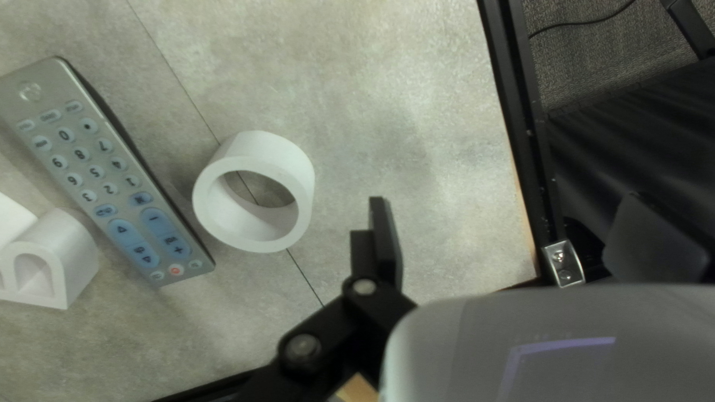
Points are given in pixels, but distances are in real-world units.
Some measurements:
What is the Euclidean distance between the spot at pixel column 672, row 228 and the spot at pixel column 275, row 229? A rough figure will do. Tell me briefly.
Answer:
About 190 mm, straight-line.
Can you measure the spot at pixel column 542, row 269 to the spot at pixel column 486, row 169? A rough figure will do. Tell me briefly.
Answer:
~98 mm
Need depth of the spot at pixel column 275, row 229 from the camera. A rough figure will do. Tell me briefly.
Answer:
244 mm from the camera.
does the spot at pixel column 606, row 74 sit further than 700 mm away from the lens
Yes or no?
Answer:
Yes
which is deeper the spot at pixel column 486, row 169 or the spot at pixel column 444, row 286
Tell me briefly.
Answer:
the spot at pixel column 444, row 286
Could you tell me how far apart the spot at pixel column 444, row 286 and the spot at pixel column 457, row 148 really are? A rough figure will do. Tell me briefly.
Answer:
About 114 mm.
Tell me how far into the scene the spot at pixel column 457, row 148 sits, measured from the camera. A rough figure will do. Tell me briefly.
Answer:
About 254 mm.
